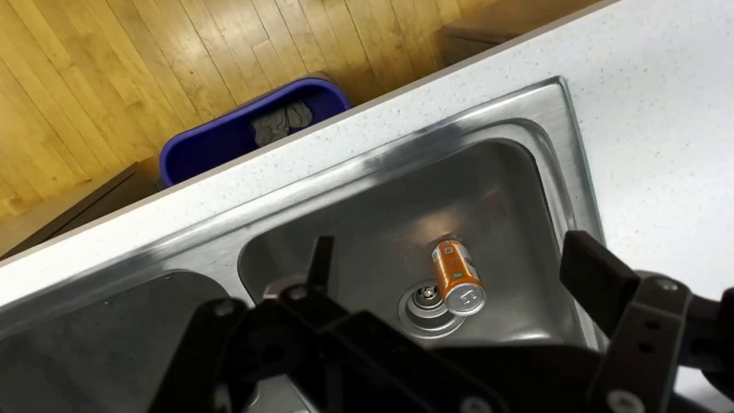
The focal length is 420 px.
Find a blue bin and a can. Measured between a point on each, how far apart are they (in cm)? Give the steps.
Blue bin: at (200, 149), depth: about 93.1 cm
Can: at (456, 267), depth: about 56.7 cm
Offset in the image plane: about 53.4 cm
Depth offset = 93.1 - 56.7 = 36.4 cm
Straight-line distance = sqrt(offset in the image plane^2 + depth offset^2) = sqrt(53.4^2 + 36.4^2) = 64.6 cm
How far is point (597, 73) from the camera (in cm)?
41.4
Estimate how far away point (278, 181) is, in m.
0.44
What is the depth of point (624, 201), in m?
0.47
